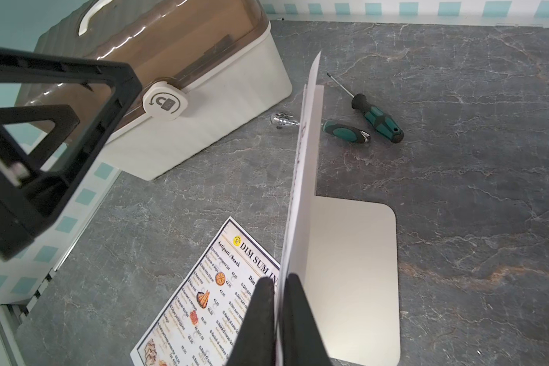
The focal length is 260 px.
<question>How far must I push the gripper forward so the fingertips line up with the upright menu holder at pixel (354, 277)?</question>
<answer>around 140 millimetres</answer>
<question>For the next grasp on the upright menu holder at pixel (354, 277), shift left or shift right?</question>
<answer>right</answer>
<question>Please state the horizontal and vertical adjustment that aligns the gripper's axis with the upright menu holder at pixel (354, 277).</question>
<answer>right 85 millimetres, down 164 millimetres</answer>
